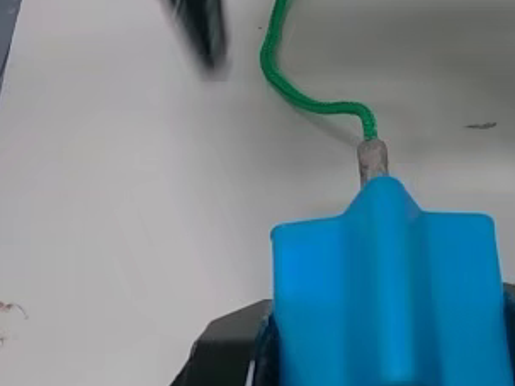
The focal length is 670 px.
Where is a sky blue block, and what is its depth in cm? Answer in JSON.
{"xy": [391, 313], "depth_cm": 7.9}
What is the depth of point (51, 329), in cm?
10.6
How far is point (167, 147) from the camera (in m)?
0.123
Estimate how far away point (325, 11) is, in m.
0.139
